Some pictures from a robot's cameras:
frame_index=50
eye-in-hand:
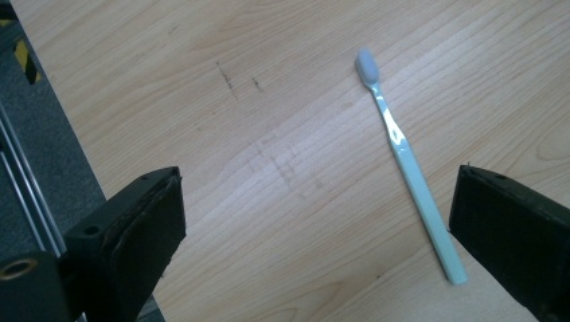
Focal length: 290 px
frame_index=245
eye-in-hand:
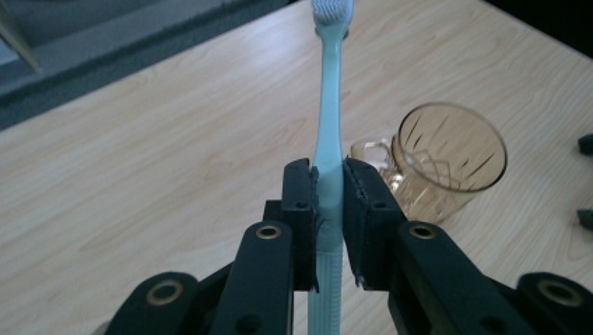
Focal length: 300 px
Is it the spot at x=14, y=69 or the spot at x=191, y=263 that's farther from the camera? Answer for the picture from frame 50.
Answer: The spot at x=14, y=69
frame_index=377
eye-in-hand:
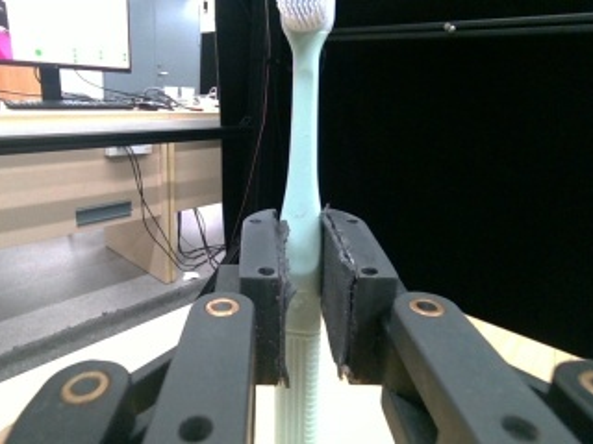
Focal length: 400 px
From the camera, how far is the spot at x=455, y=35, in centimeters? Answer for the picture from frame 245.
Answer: 43.8cm
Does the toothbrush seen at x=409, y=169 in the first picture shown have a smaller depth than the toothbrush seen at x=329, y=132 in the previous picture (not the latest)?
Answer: Nope
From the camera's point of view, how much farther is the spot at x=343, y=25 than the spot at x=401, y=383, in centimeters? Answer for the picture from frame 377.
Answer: 117.4cm
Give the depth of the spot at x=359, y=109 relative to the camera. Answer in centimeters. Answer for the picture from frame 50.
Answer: 23.5cm
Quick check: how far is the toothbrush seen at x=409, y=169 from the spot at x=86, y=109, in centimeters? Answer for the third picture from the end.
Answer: 29.2cm
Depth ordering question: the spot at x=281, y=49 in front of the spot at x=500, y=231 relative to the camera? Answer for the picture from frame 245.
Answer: Nope
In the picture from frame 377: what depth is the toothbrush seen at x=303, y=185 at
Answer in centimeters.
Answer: 10.6cm
